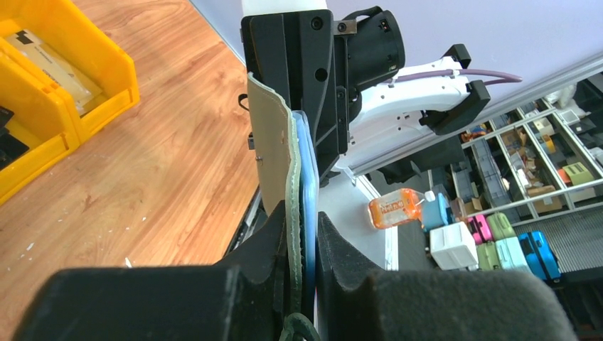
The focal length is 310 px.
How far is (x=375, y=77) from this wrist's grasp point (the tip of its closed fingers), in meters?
0.193

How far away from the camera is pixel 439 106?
1.392 ft

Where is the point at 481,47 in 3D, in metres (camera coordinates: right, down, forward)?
(0.413, -0.299, 0.718)

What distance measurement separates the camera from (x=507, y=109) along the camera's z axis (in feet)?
2.572

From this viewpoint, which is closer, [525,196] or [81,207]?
[81,207]

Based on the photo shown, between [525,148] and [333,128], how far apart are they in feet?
17.408

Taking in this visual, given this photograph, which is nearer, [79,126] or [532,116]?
[79,126]

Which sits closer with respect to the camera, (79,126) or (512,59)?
(79,126)

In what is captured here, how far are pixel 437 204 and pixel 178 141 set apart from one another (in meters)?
4.232

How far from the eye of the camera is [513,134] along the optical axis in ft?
15.561

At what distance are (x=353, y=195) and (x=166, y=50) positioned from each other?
647 millimetres

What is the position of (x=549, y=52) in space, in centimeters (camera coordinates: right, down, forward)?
(56.0, -27.9, 70.1)

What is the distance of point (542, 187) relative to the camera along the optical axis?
406.4 centimetres

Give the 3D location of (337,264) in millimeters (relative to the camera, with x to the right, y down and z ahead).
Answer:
(8, 23, 79)

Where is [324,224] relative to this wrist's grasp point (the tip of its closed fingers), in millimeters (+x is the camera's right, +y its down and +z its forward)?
(7, 1, -33)

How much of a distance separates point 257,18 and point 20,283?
0.355 m

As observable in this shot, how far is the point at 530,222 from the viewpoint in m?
4.122

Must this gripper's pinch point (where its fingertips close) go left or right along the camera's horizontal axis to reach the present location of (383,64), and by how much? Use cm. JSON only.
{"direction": "right", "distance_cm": 7.1}

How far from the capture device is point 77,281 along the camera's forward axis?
1.30 inches

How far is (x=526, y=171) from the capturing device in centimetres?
425.9

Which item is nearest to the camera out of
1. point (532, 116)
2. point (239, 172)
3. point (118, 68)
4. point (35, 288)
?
point (35, 288)

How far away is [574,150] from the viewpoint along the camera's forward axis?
159.55 inches

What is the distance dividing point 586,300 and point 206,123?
15.471ft

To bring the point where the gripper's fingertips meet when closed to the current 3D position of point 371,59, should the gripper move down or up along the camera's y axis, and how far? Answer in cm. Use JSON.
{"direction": "up", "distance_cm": 12.2}

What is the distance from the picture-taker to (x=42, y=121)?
0.343 m

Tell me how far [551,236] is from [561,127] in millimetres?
1532

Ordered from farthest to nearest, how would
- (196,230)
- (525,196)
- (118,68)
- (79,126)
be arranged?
(525,196)
(196,230)
(118,68)
(79,126)
